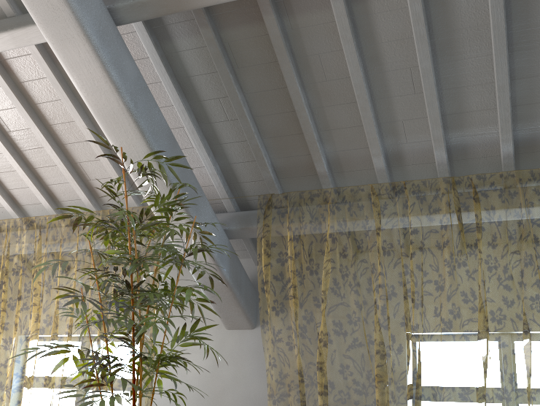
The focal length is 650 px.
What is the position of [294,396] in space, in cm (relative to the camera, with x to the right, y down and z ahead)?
(40, 321, 1065)

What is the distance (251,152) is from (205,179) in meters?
0.52

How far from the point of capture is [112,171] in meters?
5.24

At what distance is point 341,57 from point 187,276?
275cm

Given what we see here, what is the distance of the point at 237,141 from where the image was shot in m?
4.84

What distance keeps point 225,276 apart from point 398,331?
606 centimetres

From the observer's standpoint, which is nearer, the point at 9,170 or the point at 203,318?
the point at 203,318

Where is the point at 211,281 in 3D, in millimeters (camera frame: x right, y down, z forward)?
(-368, 494, 4047)

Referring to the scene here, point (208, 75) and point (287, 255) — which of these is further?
point (287, 255)

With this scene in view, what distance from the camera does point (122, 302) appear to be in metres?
3.70

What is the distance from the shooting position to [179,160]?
179 inches

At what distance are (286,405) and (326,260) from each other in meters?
5.98

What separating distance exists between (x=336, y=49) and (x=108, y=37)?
4.59ft

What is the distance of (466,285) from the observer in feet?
33.6

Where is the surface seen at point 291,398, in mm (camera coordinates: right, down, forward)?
(337, 3104, 10180)

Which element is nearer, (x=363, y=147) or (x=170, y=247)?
(x=170, y=247)

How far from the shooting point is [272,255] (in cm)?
1207

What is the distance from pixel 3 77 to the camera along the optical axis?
15.5 feet

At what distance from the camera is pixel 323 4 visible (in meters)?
3.92

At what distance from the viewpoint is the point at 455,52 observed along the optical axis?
3.99 meters

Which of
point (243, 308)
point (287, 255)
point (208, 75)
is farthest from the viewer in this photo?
point (287, 255)

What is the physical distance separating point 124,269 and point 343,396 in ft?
24.5

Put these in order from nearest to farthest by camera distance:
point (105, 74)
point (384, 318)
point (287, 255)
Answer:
1. point (105, 74)
2. point (384, 318)
3. point (287, 255)
